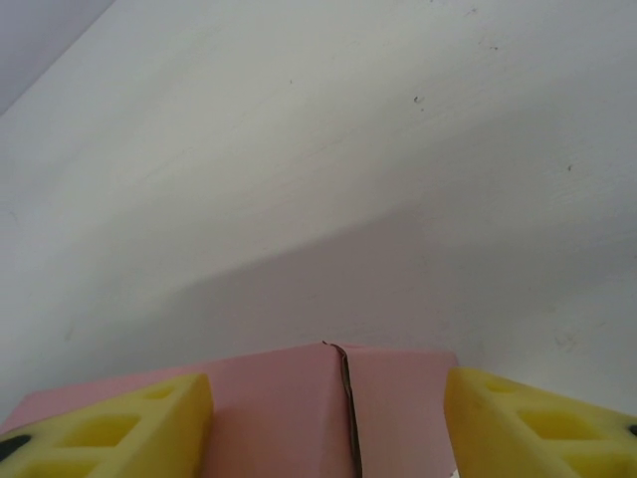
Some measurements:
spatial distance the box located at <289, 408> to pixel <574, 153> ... 154 millimeters
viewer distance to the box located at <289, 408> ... 91 millimeters
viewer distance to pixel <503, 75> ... 185 millimeters
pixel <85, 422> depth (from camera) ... 70 millimeters
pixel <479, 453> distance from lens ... 75 millimeters
